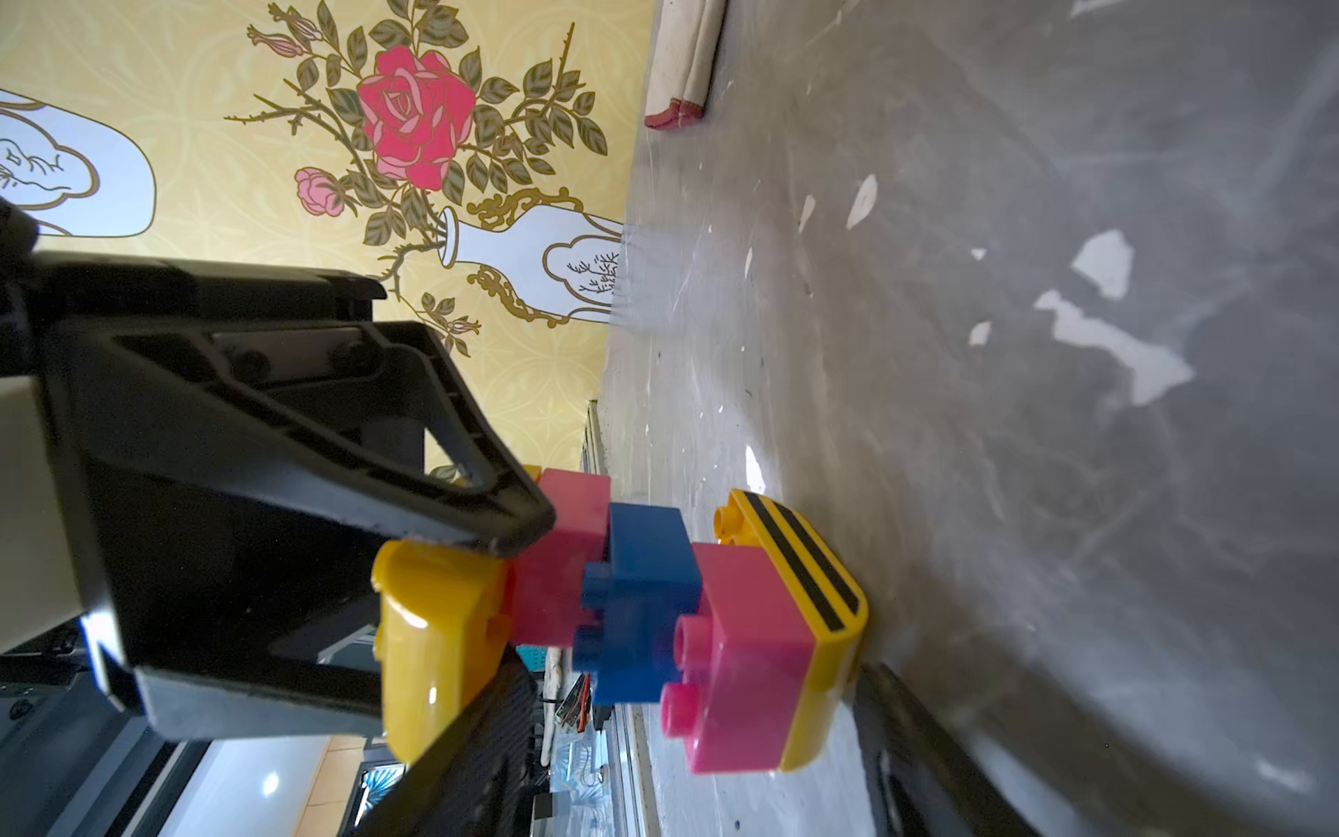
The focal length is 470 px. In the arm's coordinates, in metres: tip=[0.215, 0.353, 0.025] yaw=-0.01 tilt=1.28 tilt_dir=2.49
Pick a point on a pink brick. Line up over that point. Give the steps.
Pink brick: pixel (746, 643)
Going straight down, the gripper lands at: (688, 689)
Gap right in the picture ~ 0.019 m
Gap up in the picture ~ 0.013 m
Picture right, in the arm's axes = (cos(yaw), sin(yaw)) = (cos(-0.01), sin(-0.01)) = (1.000, -0.010)
Picture up, in the arm's axes = (-sin(yaw), cos(yaw)) = (0.010, 1.000)
Move = gap right * picture right + gap up * picture up = 0.019 * (1.000, -0.010) + 0.013 * (0.010, 1.000) = (0.019, 0.013) m
Goal = tip + move = (0.215, 0.353) + (0.019, 0.013) = (0.234, 0.366) m
Distance to move = sqrt(0.019**2 + 0.013**2) = 0.023 m
Lined up before the move (within 0.02 m)? 0.023 >= 0.02, so no
